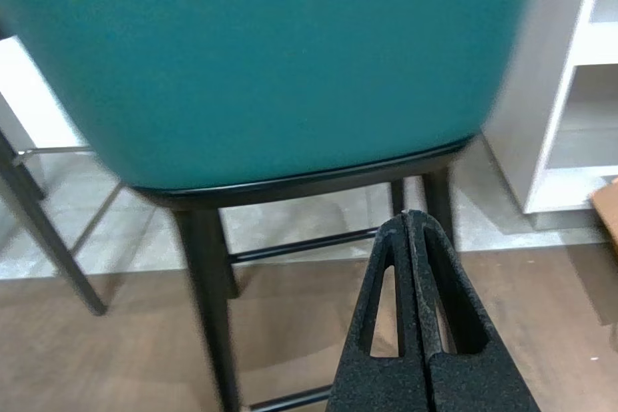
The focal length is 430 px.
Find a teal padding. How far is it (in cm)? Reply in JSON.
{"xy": [224, 92], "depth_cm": 28.2}
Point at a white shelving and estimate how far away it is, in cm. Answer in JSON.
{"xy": [580, 145], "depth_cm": 117.7}
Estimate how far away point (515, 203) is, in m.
1.16
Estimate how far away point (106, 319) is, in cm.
92.4
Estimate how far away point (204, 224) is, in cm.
43.1
